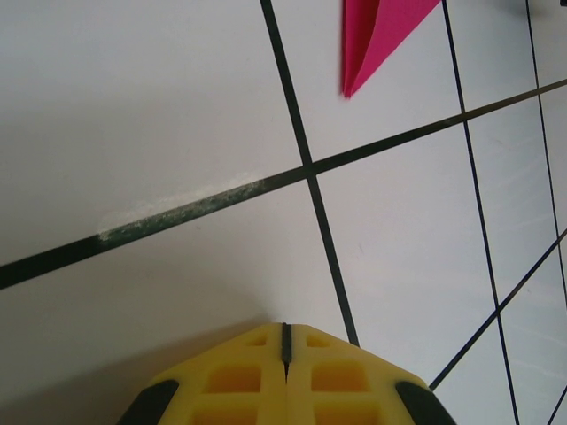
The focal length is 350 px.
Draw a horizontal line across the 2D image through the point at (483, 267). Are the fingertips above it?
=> No.
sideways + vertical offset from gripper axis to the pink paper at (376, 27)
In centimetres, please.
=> Right 3 cm; up 8 cm.
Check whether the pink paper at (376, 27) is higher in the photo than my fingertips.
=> Yes.
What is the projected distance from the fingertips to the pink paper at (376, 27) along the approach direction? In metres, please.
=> 0.07 m.
